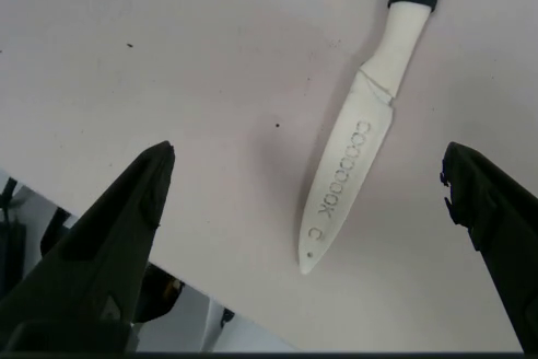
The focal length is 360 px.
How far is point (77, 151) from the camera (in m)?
0.184
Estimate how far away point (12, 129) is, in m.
0.182
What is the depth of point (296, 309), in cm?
19.6
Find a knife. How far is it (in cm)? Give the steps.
Pixel: (349, 173)
Edges: (342, 106), (391, 126)
Size in the image = √((391 - 342)² + (126 - 106)²) = 53 px
Physical size ≈ 2.7 cm
Depth = focal length × physical size / size in the image = 360 × 2.7 / 53 = 18.3 cm
